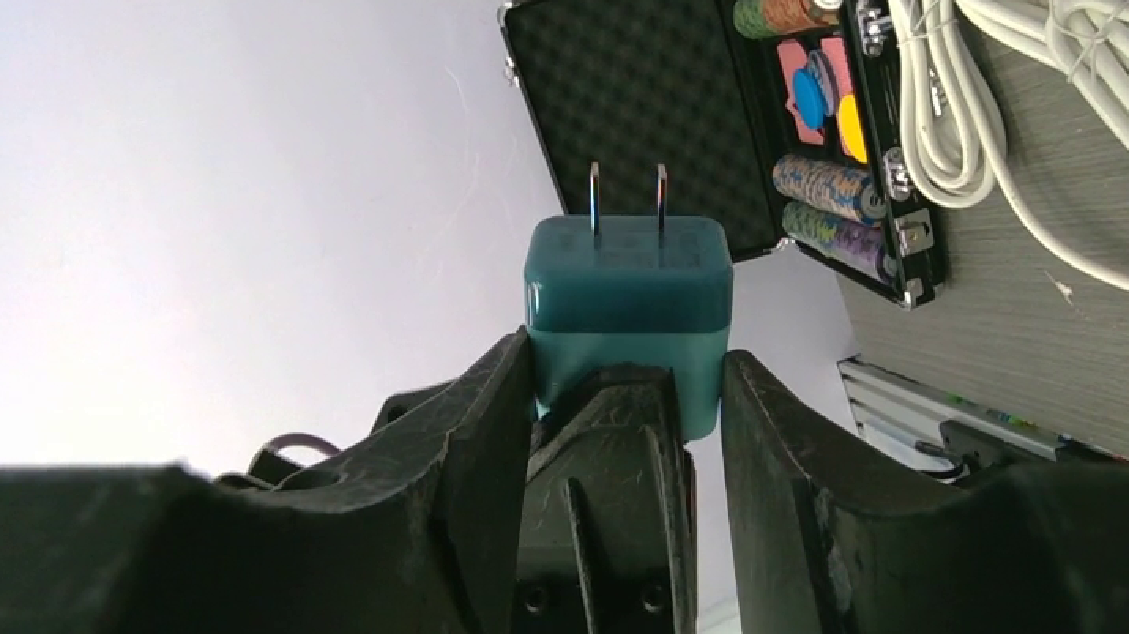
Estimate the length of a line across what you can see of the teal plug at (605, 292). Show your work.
Actual size ~ 4.1 cm
Opposite edges: (525, 280), (730, 311)
Size in the image = sqrt((730 - 525)**2 + (311 - 280)**2) = 207 px
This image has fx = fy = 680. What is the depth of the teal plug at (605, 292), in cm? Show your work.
Depth = focal length * actual size / size in the image = 680 * 4.1 / 207 = 13.5 cm
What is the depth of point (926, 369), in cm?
56.9
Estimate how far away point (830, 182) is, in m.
0.52
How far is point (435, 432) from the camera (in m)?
0.09
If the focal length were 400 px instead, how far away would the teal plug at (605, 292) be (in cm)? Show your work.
Depth = focal length * actual size / size in the image = 400 * 4.1 / 207 = 7.9 cm
